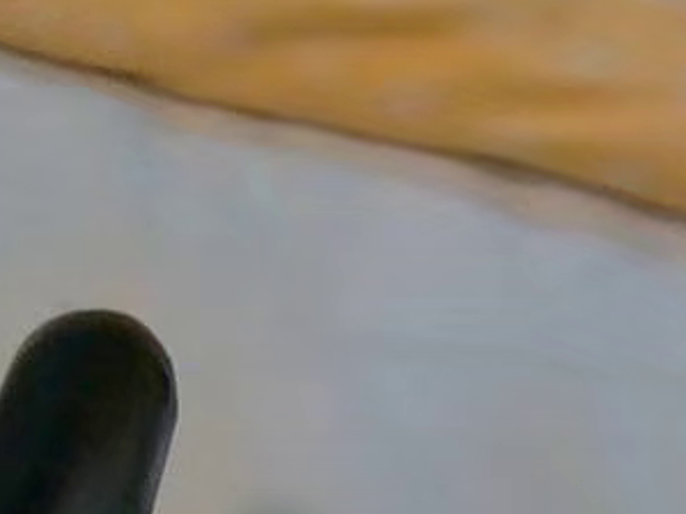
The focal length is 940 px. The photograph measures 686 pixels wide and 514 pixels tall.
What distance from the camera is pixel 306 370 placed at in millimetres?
188

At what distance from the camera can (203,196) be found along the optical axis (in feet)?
0.730

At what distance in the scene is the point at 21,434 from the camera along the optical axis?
0.077m

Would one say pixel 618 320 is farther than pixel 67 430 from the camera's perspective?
Yes

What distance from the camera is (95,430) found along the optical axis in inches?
3.17

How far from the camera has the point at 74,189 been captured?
22.7cm

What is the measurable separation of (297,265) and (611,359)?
7.0cm

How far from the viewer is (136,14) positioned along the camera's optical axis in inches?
9.94

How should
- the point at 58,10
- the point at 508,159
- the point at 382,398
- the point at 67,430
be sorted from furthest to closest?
the point at 58,10 → the point at 508,159 → the point at 382,398 → the point at 67,430

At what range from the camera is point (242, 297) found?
0.662ft

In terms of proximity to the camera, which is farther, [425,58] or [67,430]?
[425,58]

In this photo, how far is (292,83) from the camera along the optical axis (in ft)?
0.767

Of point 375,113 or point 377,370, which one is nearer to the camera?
point 377,370

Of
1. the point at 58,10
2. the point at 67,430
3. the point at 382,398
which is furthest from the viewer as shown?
the point at 58,10

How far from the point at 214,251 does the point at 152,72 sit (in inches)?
2.42

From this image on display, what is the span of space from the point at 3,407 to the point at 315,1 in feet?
0.566

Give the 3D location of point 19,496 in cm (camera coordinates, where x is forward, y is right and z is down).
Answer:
(6.9, -2.4, 1.8)

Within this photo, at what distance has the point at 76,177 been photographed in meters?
0.230

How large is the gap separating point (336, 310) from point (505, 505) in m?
0.056

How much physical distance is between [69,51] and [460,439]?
0.499ft

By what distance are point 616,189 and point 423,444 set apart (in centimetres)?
7.5

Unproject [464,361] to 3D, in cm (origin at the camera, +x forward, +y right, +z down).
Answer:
(18.5, 2.4, 2.1)

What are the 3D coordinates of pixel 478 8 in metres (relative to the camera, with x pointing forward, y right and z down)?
(0.221, 0.031, -0.057)
